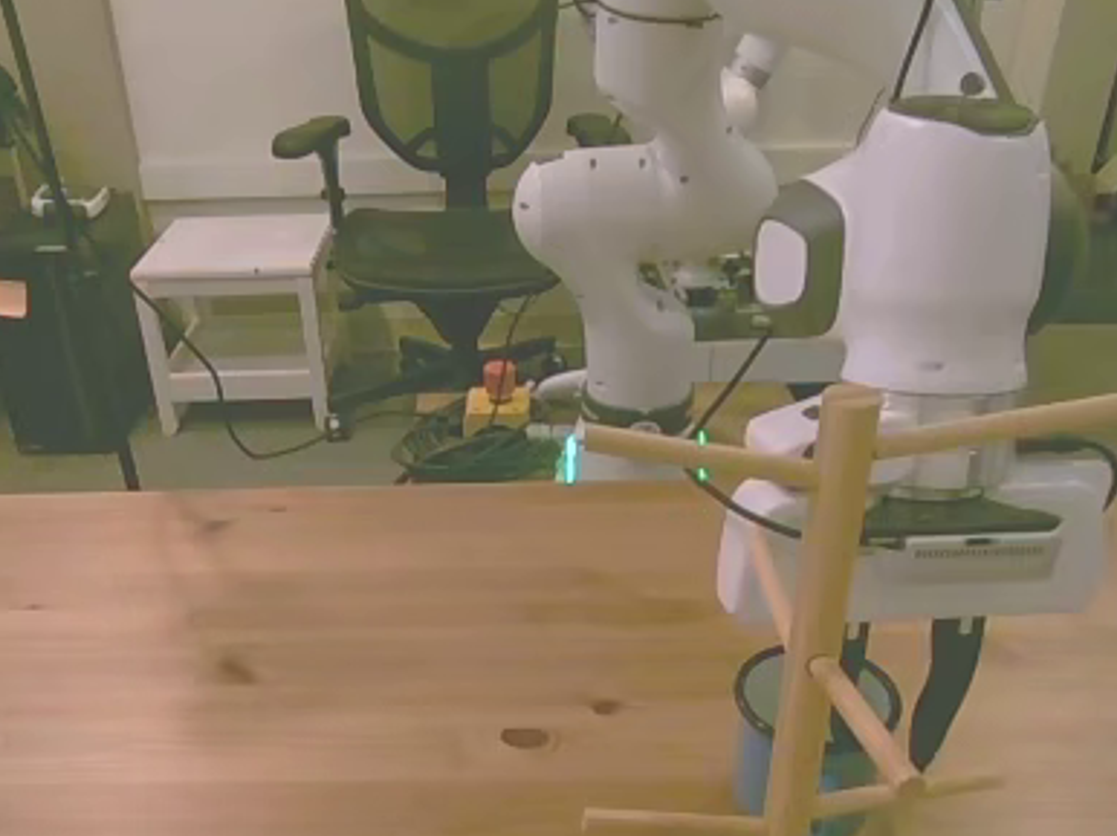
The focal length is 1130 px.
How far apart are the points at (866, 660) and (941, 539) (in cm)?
7.5
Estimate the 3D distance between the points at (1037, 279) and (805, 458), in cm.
13.0
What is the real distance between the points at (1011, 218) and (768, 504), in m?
0.166
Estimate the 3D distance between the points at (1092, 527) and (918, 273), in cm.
17.3
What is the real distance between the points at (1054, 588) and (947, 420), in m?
0.127
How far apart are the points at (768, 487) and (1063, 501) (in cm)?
15.4
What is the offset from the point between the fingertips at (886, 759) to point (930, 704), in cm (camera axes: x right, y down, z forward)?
1.6, -3.3, -2.0
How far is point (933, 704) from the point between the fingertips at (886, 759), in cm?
4.4
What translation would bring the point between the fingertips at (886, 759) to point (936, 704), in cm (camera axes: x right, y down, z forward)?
1.9, -3.4, -2.2
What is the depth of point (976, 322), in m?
0.522
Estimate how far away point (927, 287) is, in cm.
52.0
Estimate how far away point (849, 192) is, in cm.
56.5
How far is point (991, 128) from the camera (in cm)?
50.0
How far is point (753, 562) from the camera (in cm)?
57.4
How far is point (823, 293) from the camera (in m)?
0.577
